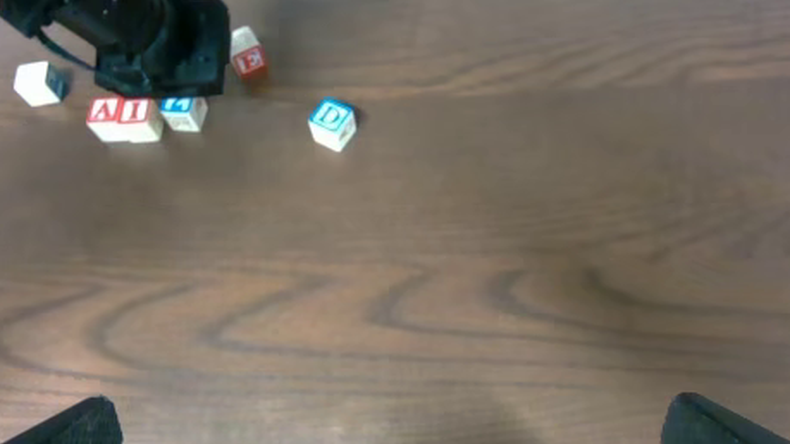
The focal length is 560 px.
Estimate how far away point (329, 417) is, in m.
0.416
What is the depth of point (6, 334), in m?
0.464
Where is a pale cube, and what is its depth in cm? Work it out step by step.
Location: (38, 80)
Endpoints: (40, 62), (40, 105)
Span in the image = 105 - 62 = 43 px
True span ~ 4.2 cm
Distance = focal length * true span / span in the image = 560 * 4.2 / 43 = 54.7 cm
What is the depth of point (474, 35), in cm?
55.9
